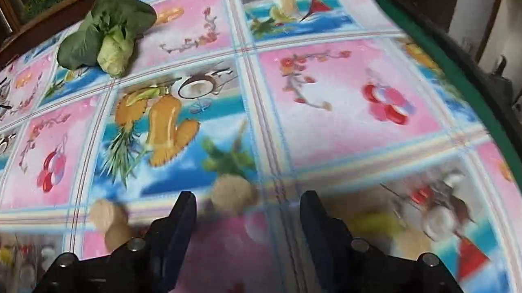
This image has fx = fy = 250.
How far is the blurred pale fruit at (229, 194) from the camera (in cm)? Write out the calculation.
Actual size ≈ 2.3 cm
Endpoints: (213, 184), (249, 207)
Apparent size = √((249 − 213)² + (207 − 184)²) = 43 px
Depth = focal length × actual size / apparent size = 250 × 2.3 / 43 = 13.4 cm
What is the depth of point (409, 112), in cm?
15.3
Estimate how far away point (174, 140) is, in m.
0.17
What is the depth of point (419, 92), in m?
0.16
